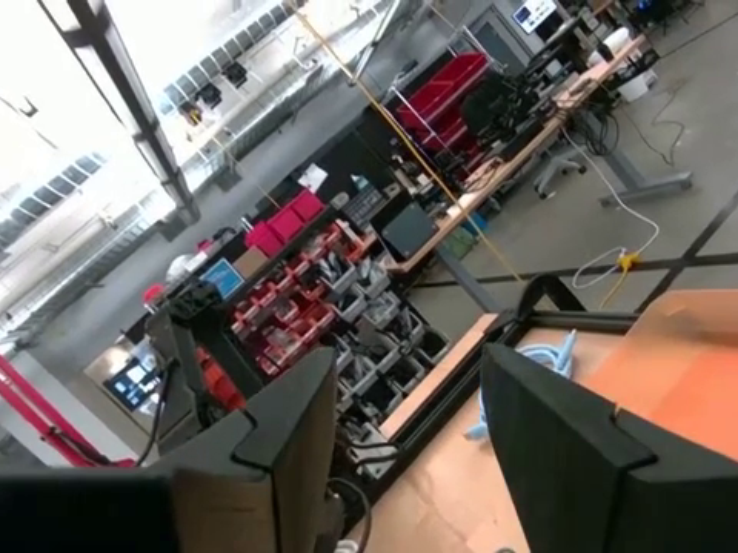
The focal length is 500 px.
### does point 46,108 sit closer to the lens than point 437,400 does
no

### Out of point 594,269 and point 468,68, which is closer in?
point 594,269

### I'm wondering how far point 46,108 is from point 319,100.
2.44 m

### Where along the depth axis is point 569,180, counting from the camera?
4.56 m

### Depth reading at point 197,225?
4.81 m

